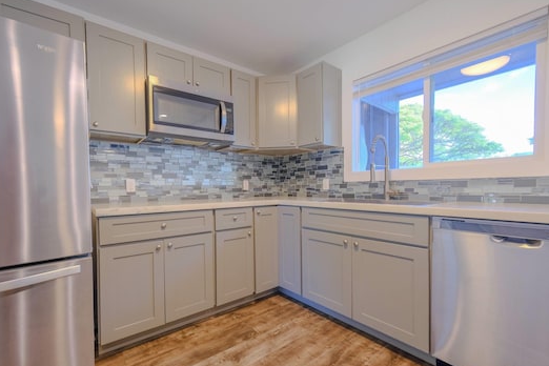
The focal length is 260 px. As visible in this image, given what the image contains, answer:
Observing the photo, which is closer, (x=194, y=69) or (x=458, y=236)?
(x=458, y=236)

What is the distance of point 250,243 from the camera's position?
2.25 meters

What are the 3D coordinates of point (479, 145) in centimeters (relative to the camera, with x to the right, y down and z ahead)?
(141, -25, 192)

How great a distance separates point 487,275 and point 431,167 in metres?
1.00

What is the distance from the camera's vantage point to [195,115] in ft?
7.09

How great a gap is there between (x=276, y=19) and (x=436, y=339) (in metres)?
2.47

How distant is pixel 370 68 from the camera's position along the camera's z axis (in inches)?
96.9

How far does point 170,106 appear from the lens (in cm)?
204

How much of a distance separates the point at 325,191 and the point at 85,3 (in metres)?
2.57

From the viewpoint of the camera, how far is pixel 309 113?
2.63m

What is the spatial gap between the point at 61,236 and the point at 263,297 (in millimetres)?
1759

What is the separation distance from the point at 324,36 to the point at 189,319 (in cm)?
267

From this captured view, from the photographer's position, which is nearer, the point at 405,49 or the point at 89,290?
the point at 89,290

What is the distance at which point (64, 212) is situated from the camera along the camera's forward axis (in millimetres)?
1105

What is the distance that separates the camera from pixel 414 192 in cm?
216

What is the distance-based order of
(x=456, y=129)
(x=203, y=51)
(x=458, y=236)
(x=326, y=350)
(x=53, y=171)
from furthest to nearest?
(x=203, y=51)
(x=456, y=129)
(x=326, y=350)
(x=458, y=236)
(x=53, y=171)

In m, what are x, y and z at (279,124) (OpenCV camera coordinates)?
(0.04, -0.60, 2.74)

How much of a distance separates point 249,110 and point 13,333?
2.33 metres

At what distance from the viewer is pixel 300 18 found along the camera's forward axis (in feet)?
7.23

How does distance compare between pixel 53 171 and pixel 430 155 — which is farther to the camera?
pixel 430 155

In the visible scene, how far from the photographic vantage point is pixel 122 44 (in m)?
1.89

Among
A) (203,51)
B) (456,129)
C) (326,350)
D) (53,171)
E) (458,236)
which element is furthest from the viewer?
(203,51)

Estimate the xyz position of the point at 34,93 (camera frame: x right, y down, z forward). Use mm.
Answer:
(-1009, -374, 1045)
